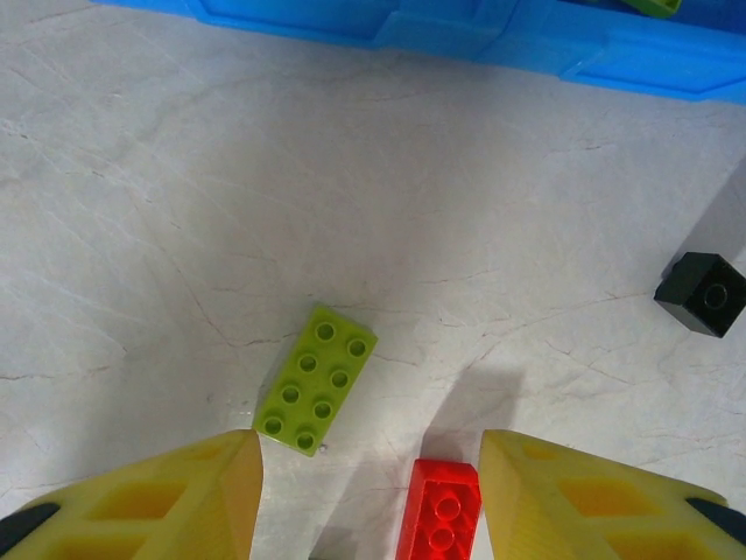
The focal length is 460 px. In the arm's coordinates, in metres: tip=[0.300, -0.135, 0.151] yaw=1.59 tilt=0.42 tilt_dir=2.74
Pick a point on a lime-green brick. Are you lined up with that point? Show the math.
Lime-green brick: at (314, 379)
Going straight down, the gripper lands at: (323, 342)
Gap right in the picture ≈ -0.004 m
Gap up in the picture ≈ -0.017 m
Picture right, in the arm's axes = (cos(yaw), sin(yaw)) = (cos(1.59), sin(1.59)) = (-0.019, 1.000)
Picture up, in the arm's axes = (-sin(yaw), cos(yaw)) = (-1.000, -0.019)
Move = gap right × picture right + gap up × picture up = -0.004 × (-0.019, 1.000) + (-0.017) × (-1.000, -0.019) = (0.017, -0.004) m
Goal = tip + move = (0.300, -0.135) + (0.017, -0.004) = (0.317, -0.139) m
Distance to move = √(0.017² + (-0.004)²) = 0.017 m
Lined up (within 0.02 m)? 0.017 < 0.02, so yes
